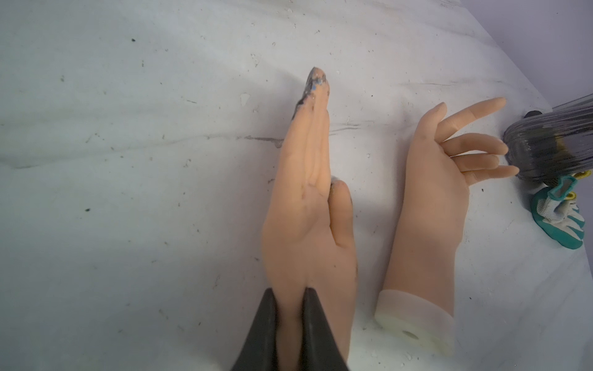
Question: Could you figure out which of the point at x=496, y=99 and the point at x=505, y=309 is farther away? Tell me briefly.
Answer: the point at x=505, y=309

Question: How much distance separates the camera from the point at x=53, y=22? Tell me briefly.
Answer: 0.114 m, roughly.

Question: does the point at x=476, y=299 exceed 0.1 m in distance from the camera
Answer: yes

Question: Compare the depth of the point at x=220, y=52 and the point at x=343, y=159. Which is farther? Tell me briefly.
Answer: The point at x=343, y=159, I'd say.

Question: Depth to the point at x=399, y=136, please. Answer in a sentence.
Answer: It's 0.230 m away.

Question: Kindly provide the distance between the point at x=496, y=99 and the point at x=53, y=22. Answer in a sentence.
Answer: That's roughly 0.336 m.

